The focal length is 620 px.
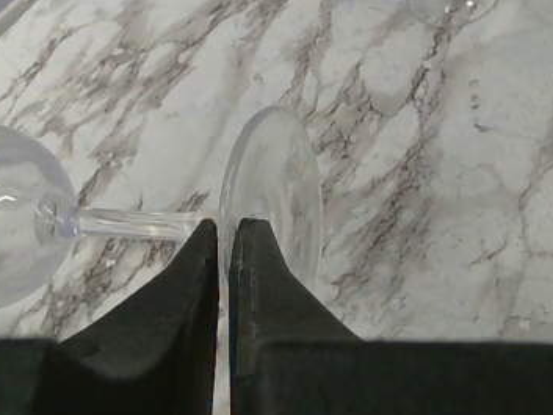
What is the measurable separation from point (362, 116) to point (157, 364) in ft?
1.30

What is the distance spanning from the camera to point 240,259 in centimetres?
11.6

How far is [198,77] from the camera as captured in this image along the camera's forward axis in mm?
508

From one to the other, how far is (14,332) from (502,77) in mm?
403

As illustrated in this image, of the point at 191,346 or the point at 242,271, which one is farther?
the point at 242,271

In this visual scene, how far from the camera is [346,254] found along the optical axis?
0.41 m

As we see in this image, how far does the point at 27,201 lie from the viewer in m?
0.19

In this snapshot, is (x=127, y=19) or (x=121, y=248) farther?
(x=127, y=19)

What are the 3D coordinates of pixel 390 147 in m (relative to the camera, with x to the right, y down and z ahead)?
(0.079, -0.042, 0.428)

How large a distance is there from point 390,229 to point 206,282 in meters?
0.32

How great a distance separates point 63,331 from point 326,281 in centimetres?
20.1

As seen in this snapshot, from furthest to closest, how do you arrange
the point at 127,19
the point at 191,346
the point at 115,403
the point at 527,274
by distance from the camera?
the point at 127,19 > the point at 527,274 > the point at 191,346 > the point at 115,403

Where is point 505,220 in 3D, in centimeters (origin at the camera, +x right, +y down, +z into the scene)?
(14.2, 0.7, 38.5)

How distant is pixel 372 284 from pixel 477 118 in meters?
0.13

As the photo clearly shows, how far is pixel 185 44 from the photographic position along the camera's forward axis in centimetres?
52.8

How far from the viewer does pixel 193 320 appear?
0.09 metres

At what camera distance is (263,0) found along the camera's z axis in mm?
518

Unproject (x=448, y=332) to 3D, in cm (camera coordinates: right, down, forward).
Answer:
(10.2, 7.3, 37.2)

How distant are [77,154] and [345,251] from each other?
0.25m

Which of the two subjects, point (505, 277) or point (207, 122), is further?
point (207, 122)

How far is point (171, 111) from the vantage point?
0.50 metres

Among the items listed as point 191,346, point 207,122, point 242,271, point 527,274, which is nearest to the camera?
point 191,346

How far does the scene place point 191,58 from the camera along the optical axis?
518 mm
